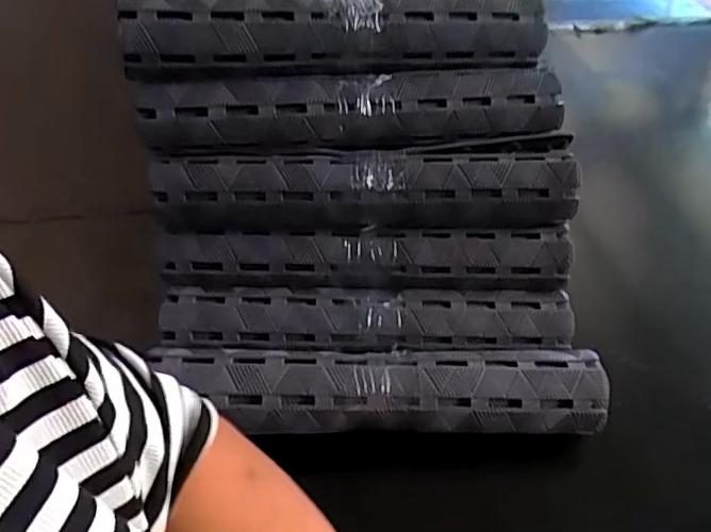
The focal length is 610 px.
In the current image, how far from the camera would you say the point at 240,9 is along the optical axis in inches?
21.67

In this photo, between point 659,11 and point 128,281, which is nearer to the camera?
point 128,281

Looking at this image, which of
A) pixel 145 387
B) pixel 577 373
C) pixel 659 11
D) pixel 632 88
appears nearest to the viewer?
pixel 145 387

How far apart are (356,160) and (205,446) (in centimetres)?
32.2

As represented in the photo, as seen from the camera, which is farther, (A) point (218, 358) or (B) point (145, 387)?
(A) point (218, 358)

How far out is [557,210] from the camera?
1.901 feet

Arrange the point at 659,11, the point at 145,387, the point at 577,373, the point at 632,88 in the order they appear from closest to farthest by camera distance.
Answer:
the point at 145,387
the point at 577,373
the point at 632,88
the point at 659,11

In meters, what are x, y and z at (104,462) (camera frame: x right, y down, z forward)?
(-0.098, 0.077, 0.240)

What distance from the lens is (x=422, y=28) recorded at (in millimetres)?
563

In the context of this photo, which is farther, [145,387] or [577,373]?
[577,373]

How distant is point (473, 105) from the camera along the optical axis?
0.579 m

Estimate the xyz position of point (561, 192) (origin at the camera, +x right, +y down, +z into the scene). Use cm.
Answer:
(18.9, -6.8, 56.0)

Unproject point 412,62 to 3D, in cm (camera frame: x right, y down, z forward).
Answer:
(5.4, -19.3, 58.1)

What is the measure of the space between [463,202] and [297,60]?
7.95 inches

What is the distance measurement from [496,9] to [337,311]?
32.9cm

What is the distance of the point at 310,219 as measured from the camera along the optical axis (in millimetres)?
579

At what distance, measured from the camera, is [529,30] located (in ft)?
1.924

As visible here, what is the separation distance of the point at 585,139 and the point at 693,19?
0.434 m

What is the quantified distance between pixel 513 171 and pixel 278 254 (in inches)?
9.35

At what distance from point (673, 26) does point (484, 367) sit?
41.96 inches

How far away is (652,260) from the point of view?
3.067 feet

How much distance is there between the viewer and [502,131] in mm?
592

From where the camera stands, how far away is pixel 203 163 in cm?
57.2
